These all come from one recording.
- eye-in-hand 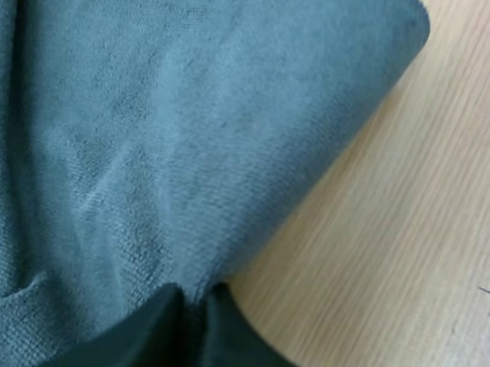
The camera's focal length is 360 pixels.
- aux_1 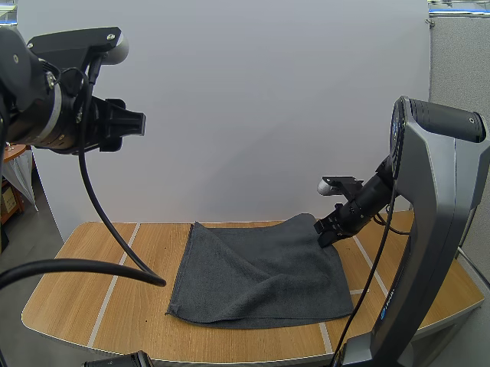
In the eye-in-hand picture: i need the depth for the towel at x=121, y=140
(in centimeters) 20.2 cm.
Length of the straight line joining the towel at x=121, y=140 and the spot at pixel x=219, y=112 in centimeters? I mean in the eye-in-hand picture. 6.6 cm.
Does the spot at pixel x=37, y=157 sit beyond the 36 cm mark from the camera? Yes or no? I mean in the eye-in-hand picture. No.
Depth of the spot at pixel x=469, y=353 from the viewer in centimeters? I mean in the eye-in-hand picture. 15.4 cm.
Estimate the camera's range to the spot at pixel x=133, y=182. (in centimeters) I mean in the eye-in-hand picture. 18.2 cm.
